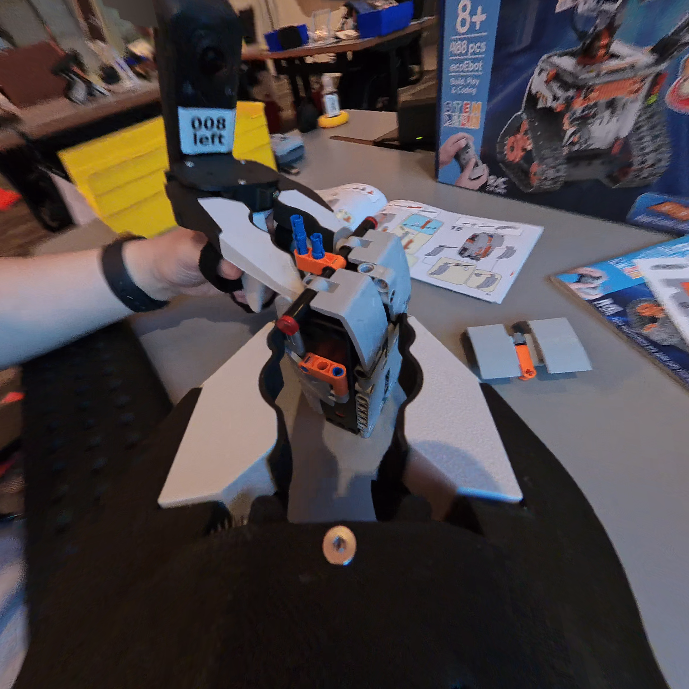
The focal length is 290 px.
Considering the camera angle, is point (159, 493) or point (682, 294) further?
point (682, 294)

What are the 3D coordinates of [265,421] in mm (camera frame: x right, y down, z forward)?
(-22, 21, 79)

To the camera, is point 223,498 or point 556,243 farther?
point 556,243

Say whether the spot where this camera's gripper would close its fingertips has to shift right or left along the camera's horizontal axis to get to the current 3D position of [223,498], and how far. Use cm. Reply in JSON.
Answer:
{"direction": "left", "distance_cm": 2.4}

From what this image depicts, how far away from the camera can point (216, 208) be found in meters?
0.175

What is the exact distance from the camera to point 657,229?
0.261 metres

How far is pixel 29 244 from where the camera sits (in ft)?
8.373

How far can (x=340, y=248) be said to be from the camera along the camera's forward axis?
0.441ft

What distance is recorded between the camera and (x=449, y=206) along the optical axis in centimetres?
35.8

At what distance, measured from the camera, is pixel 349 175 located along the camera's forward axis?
47.4 cm

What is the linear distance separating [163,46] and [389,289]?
0.604 ft

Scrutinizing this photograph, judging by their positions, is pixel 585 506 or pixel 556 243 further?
pixel 556 243

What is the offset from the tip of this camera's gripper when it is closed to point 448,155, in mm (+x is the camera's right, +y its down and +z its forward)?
(134, -227, 214)

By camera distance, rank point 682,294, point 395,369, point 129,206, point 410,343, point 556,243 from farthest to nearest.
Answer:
point 129,206 > point 556,243 > point 682,294 > point 395,369 > point 410,343

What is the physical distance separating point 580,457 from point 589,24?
314 mm

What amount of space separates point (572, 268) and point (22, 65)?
9.718ft

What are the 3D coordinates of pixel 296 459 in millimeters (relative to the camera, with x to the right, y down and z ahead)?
(-32, 75, 189)

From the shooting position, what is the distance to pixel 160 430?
7.6 cm

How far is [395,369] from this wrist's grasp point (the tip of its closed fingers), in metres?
0.049

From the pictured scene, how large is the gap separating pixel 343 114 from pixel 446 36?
44.1cm

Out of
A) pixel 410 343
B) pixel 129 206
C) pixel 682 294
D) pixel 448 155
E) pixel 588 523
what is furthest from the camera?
pixel 129 206

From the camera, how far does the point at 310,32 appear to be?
2.071m

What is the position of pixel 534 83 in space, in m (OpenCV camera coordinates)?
(0.173, -0.237, 0.263)

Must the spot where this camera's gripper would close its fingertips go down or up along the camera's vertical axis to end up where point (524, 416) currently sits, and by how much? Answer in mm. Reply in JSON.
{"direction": "down", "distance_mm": 58}

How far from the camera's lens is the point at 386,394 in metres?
0.177

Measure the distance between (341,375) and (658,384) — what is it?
201mm

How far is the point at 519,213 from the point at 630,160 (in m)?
0.090
